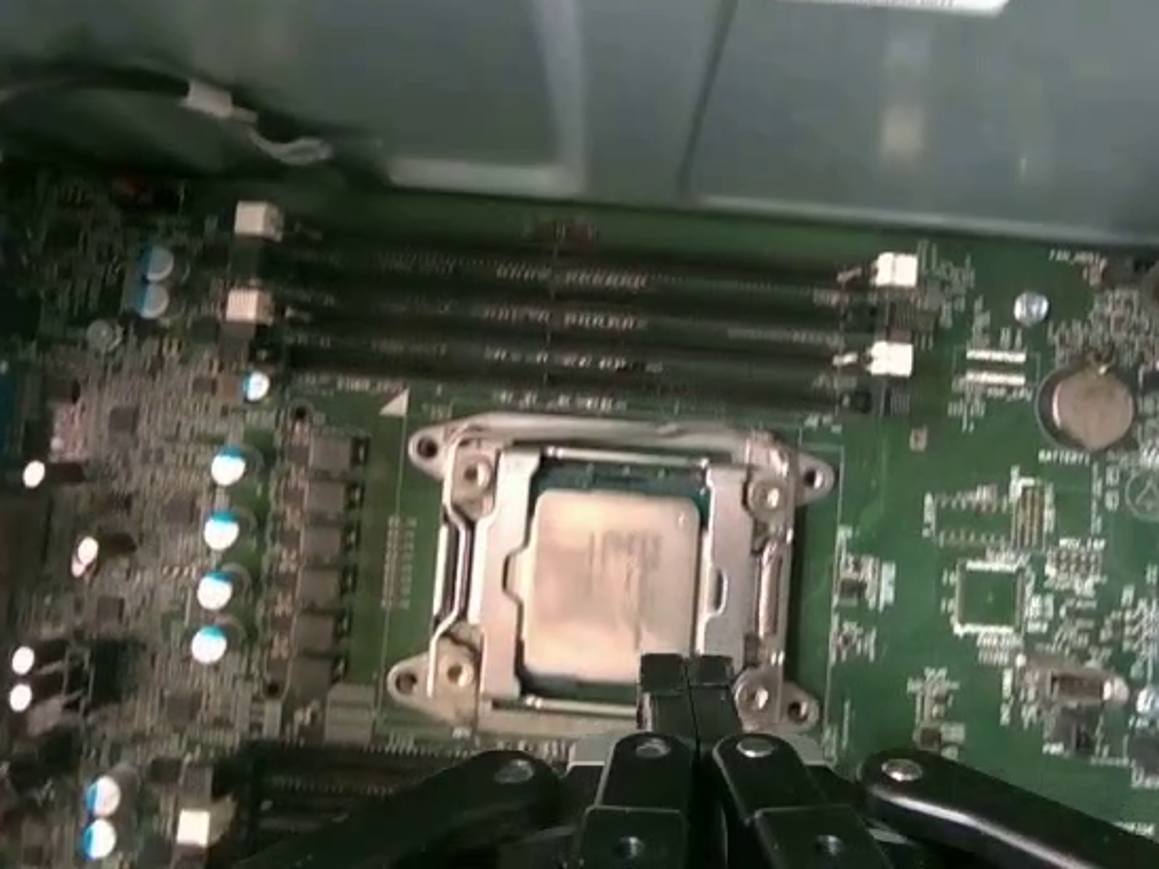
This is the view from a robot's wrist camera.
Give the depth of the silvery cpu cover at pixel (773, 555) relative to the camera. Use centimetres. 19.7
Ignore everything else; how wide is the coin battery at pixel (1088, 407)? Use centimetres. 2.1
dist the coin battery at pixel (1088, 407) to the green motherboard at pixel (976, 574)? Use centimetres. 4.9
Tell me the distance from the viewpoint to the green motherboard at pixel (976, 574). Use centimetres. 20.4
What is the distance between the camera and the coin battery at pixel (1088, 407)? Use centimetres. 20.2
